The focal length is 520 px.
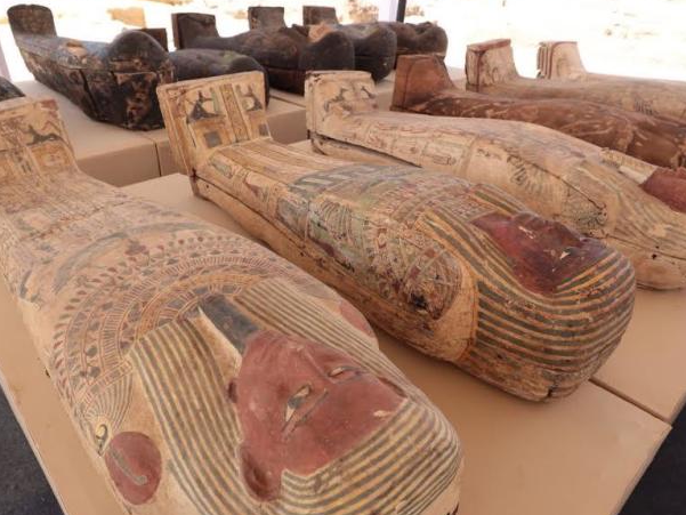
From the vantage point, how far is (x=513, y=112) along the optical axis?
231cm

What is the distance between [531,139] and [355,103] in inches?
31.8

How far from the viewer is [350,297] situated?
1.44 metres

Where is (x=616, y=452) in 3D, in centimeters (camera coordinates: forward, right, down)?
(118, 64, 46)

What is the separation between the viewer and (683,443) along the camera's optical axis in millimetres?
1982

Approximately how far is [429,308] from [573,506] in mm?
520

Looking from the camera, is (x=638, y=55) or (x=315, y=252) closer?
(x=315, y=252)

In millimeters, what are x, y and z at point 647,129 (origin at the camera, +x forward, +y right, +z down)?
(2084, 1199, -497)

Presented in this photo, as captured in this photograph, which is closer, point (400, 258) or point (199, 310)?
point (199, 310)

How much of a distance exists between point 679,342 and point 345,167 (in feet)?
3.74

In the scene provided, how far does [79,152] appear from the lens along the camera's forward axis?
2.51 m

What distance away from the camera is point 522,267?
1130 mm

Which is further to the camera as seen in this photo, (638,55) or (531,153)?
(638,55)

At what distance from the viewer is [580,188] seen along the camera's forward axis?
161 cm

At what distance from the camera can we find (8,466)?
69.9 inches

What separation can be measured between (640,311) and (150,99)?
8.09 ft

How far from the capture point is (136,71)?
2665mm

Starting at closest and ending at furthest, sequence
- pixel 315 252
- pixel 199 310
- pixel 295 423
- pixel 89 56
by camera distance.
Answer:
1. pixel 295 423
2. pixel 199 310
3. pixel 315 252
4. pixel 89 56

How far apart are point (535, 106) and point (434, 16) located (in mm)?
11556

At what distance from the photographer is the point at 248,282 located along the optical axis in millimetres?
1066

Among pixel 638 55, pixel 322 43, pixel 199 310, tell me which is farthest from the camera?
pixel 638 55

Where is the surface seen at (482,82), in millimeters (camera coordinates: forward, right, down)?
(2963, 775, -962)

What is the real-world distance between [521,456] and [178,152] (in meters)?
1.58
